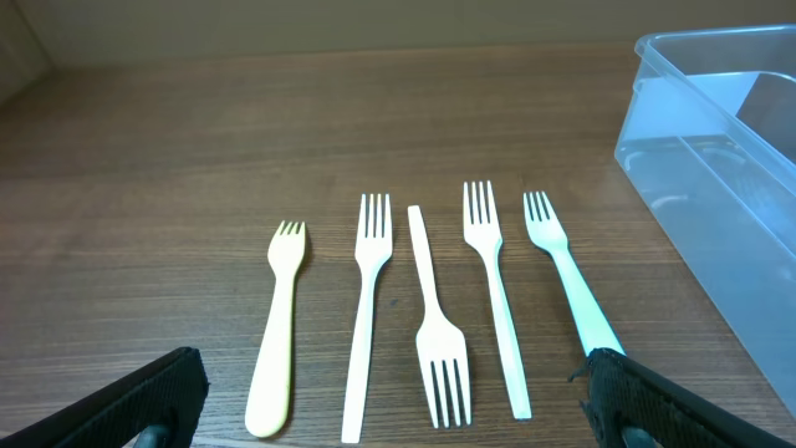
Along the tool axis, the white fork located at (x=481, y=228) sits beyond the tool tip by 20.0 centimeters.
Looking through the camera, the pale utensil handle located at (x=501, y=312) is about 25.3 centimeters away.
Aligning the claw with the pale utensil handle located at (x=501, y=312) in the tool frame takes 6.5 centimeters to the right and 8.8 centimeters down.
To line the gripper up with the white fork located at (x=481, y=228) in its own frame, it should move 6.2 centimeters to the right and 6.3 centimeters down.
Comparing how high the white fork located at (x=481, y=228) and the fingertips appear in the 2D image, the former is higher.
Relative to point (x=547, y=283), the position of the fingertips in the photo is lower.
